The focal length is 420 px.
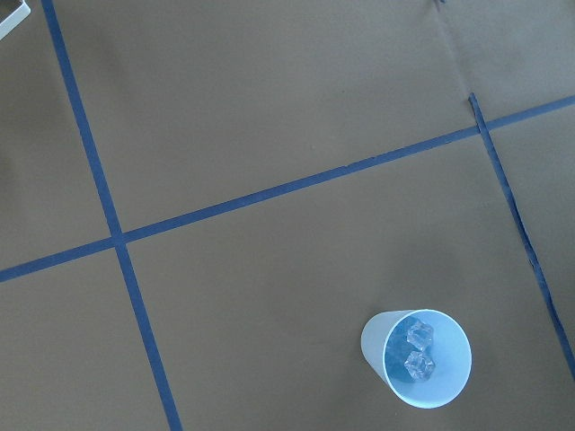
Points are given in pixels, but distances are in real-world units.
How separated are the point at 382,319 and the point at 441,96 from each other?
253mm

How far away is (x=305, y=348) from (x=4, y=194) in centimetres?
31.0

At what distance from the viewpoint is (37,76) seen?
39.4cm

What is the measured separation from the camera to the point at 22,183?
38.0 centimetres

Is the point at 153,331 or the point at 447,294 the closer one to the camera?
the point at 153,331

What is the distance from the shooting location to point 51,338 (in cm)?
36.7

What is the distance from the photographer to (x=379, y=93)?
17.66 inches

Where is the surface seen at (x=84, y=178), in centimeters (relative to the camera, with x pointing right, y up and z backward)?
(-18.9, 3.7, -38.9)

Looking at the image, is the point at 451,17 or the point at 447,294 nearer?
the point at 447,294

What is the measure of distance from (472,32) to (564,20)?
0.129 meters

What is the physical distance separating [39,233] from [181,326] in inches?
6.06

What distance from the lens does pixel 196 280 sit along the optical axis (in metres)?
0.393

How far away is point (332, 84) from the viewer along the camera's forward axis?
0.441m

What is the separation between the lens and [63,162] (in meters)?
0.388

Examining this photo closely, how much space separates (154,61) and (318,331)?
311 millimetres

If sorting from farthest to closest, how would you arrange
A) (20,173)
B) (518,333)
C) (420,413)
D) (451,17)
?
(451,17)
(518,333)
(420,413)
(20,173)

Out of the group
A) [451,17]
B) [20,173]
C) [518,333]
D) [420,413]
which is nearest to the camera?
[20,173]

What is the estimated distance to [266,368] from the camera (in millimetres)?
393

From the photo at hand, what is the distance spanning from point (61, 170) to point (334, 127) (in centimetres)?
26.8

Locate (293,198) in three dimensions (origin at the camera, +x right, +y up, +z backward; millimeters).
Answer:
(5, 19, -418)

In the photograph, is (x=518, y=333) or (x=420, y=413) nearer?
(x=420, y=413)

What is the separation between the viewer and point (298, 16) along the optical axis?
0.445m

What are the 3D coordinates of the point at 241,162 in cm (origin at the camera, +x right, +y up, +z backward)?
(-4.6, 5.5, -41.5)
